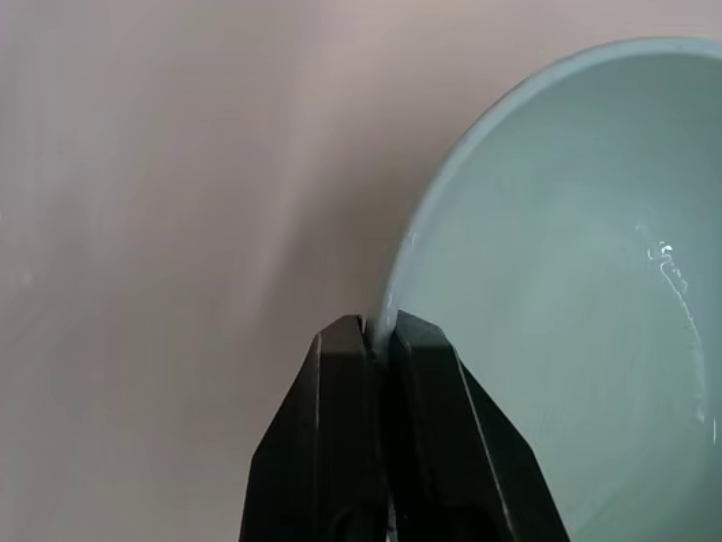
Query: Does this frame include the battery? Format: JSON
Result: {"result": false}
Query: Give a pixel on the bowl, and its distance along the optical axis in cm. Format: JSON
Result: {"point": [599, 352], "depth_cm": 14}
